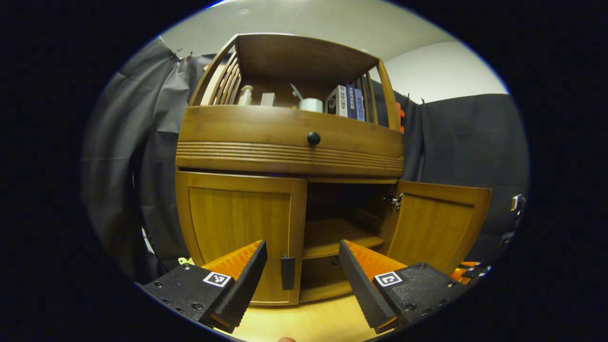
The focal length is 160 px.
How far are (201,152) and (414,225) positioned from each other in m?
0.455

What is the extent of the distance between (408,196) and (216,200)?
39.4 centimetres

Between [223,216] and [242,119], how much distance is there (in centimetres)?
19.9

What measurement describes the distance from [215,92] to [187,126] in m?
0.230

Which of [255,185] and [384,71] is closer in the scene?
[255,185]

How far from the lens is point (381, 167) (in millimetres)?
309

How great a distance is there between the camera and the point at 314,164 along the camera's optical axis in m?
0.269

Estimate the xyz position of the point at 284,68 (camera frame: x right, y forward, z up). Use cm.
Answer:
(-8.1, 52.0, 52.1)

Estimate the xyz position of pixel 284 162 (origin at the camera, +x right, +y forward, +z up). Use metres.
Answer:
(-0.031, 0.256, 0.020)

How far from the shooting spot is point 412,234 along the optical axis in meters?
0.249

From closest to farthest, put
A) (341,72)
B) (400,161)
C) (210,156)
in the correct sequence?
(210,156) < (400,161) < (341,72)

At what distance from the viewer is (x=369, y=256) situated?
0.102 m

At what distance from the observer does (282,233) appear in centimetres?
26.9

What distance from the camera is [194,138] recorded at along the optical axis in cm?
21.5

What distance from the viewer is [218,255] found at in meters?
0.237

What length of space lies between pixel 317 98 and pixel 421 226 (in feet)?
2.294

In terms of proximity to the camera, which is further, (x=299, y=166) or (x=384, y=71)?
(x=384, y=71)

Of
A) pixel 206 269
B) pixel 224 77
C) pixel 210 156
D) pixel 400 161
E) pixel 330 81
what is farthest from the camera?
pixel 330 81

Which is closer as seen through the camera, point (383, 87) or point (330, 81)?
point (383, 87)

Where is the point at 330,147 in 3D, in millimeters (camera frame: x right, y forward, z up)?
(51, 276, 54)

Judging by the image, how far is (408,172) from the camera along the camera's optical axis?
814mm

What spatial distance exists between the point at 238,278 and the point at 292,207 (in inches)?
7.86

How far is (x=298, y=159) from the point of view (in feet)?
0.861
